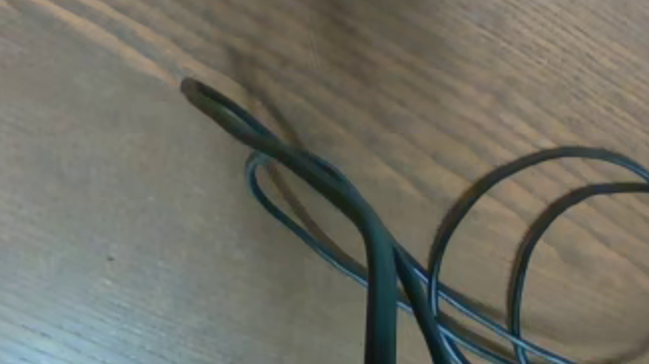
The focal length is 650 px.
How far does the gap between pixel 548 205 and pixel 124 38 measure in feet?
0.776

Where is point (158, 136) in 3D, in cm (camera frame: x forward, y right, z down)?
(31.7, -7.8, -2.1)

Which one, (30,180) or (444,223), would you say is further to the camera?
(444,223)

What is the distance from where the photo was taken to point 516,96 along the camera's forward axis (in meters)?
0.361

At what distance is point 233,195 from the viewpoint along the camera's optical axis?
0.320 m

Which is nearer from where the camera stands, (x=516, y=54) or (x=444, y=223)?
(x=444, y=223)

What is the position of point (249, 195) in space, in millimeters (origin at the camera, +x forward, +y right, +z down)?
(321, -36, 7)

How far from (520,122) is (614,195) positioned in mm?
72

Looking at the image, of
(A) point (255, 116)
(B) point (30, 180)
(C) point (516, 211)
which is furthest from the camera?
(C) point (516, 211)

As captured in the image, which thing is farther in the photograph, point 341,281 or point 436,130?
point 436,130

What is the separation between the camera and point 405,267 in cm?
32.4

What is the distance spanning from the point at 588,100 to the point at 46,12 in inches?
11.32

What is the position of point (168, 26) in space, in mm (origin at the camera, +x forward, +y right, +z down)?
(326, -74, -74)

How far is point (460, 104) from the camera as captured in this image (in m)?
0.353

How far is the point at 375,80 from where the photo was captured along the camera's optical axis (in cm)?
34.4

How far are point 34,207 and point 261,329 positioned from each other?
0.116m

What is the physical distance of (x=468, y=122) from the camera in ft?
1.154

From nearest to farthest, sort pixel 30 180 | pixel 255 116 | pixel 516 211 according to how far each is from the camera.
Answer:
pixel 30 180, pixel 255 116, pixel 516 211

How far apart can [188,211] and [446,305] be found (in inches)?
5.51

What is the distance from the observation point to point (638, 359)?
35.3 centimetres

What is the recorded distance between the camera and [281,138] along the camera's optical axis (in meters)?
0.329

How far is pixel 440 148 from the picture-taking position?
1.136 ft

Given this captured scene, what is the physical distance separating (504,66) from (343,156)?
0.108 meters
